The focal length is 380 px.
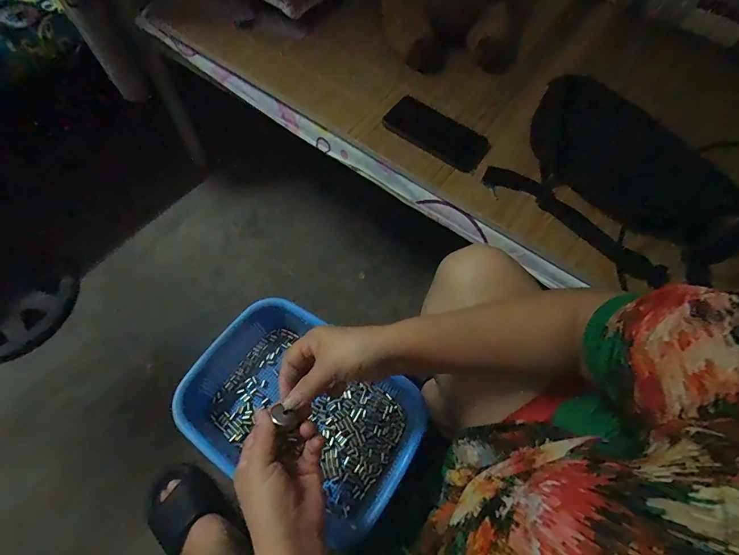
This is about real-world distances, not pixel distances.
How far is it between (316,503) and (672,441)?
277 mm

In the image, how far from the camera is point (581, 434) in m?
0.41

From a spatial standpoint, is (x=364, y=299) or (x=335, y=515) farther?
(x=364, y=299)

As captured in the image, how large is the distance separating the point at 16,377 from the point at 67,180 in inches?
17.48

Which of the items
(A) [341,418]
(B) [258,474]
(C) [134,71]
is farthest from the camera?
(C) [134,71]

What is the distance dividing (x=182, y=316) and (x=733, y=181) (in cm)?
100.5

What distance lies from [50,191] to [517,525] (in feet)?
3.48

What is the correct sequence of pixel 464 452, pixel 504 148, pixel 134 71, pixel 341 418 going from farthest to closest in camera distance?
pixel 134 71 → pixel 504 148 → pixel 341 418 → pixel 464 452

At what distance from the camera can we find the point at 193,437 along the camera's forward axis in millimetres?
448

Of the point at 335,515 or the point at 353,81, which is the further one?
the point at 353,81

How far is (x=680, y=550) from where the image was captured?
182 mm

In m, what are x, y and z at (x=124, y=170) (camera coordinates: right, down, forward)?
(-0.585, -0.254, 0.898)

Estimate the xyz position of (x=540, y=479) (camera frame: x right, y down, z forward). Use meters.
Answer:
(0.141, 0.166, 0.310)

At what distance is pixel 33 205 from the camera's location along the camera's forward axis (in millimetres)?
826

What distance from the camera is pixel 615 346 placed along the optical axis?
311 mm

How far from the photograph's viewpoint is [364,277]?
3.010 ft

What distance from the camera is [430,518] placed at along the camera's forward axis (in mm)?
468

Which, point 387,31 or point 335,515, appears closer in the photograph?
point 335,515

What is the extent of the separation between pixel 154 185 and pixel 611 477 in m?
1.04

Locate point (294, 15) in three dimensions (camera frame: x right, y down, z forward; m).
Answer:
(-0.143, -0.501, 0.719)

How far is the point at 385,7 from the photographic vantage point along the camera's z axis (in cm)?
66.1

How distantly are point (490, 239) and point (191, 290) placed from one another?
717 mm

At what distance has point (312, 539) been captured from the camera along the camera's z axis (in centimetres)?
31.1
